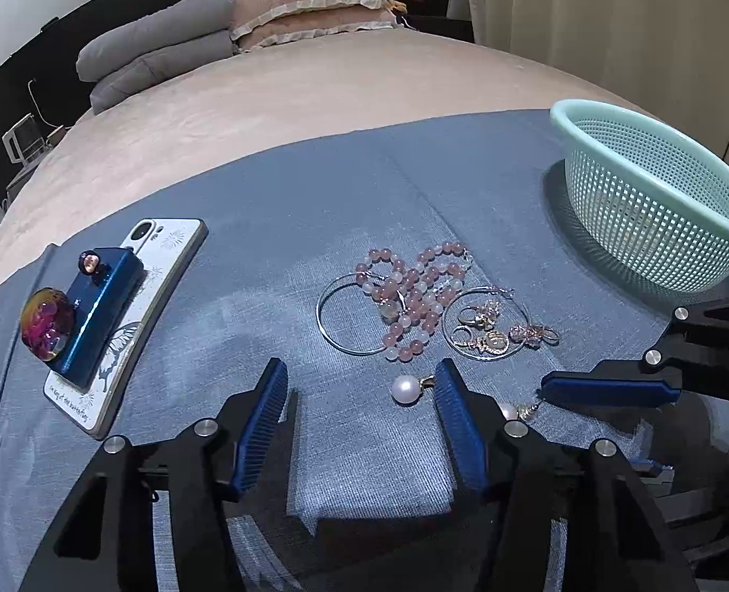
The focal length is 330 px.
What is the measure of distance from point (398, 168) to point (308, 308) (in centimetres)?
14.3

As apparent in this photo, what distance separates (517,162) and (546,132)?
4.09 inches

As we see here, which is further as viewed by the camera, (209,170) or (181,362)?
(209,170)

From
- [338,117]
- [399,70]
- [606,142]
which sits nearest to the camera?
[606,142]

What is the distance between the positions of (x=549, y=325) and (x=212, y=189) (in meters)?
0.264

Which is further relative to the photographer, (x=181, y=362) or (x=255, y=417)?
(x=181, y=362)

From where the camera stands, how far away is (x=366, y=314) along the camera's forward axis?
0.529ft

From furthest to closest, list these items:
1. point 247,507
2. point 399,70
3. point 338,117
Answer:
point 399,70, point 338,117, point 247,507

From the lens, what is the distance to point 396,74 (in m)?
0.441

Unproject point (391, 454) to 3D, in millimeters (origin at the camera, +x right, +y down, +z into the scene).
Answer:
(11, 63, 118)

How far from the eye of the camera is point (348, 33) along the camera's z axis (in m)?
0.965

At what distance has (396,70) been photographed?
46.3 cm

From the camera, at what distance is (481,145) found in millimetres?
266

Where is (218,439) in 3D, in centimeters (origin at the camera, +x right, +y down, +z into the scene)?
(-3.7, 3.7, 7.2)

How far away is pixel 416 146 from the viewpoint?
26.5cm

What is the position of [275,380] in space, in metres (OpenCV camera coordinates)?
(-0.030, 0.029, 0.106)

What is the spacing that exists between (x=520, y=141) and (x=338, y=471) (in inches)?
12.67

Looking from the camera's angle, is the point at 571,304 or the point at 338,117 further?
the point at 338,117

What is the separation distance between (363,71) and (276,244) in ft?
1.456

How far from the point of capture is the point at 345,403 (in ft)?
0.438

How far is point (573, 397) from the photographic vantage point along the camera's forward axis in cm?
10.9

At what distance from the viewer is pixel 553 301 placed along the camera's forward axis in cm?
15.8

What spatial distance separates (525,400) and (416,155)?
208mm
